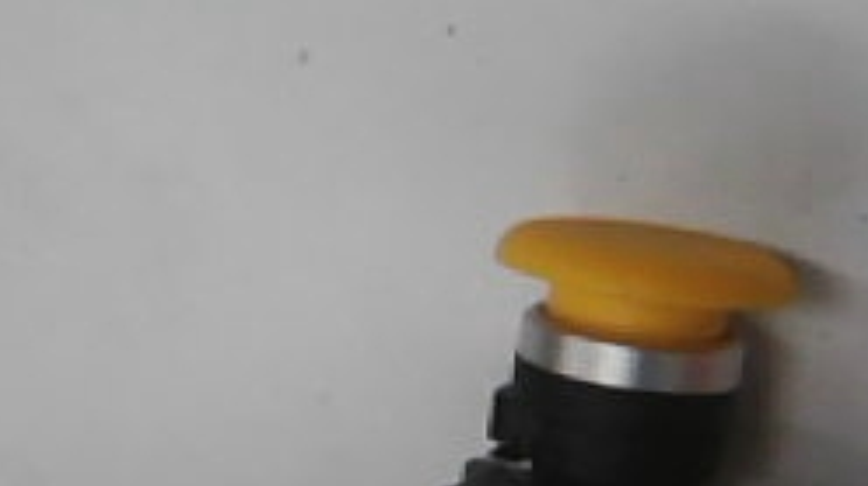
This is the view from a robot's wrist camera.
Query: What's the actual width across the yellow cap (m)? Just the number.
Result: 0.016
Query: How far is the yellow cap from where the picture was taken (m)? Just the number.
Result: 0.207
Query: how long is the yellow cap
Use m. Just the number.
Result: 0.035
